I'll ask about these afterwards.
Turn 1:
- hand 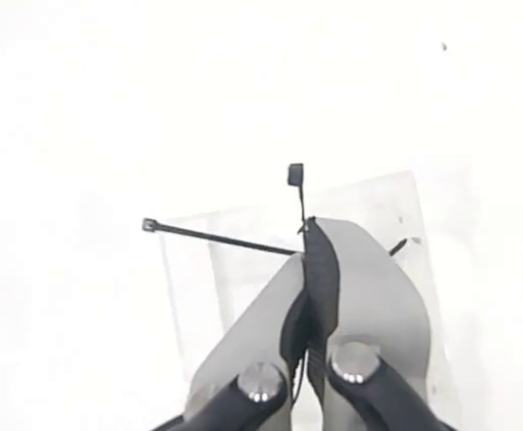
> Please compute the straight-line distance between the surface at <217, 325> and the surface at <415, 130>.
approximately 4.7 inches
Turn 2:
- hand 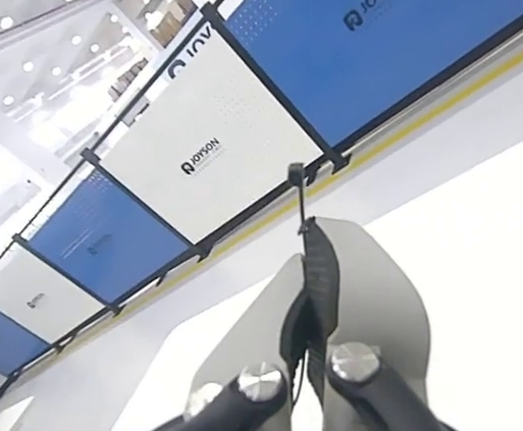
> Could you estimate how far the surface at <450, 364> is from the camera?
approximately 12.7 inches
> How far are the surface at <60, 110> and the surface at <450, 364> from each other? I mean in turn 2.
approximately 264.1 inches
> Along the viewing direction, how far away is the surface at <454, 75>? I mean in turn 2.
approximately 90.2 inches
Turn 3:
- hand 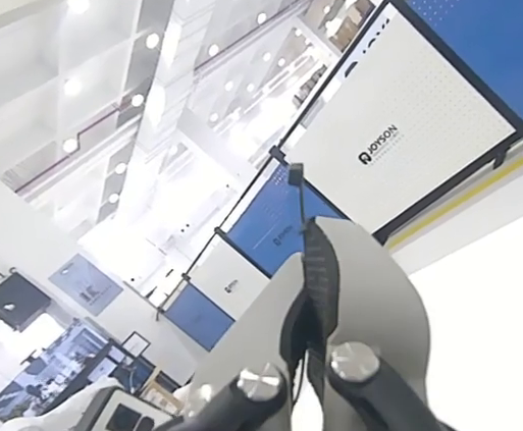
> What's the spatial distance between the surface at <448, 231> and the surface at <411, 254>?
approximately 12.1 inches
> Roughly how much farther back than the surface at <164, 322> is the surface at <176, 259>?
approximately 77.2 inches
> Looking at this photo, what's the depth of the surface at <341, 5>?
approximately 344.6 inches
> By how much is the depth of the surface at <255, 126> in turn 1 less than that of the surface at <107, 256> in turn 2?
146.8 inches
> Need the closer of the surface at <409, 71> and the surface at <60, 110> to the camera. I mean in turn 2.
the surface at <409, 71>
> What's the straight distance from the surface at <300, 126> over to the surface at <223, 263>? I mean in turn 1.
approximately 2.7 inches
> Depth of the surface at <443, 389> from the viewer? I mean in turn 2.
approximately 12.2 inches
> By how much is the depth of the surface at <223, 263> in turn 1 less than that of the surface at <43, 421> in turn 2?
127.2 inches
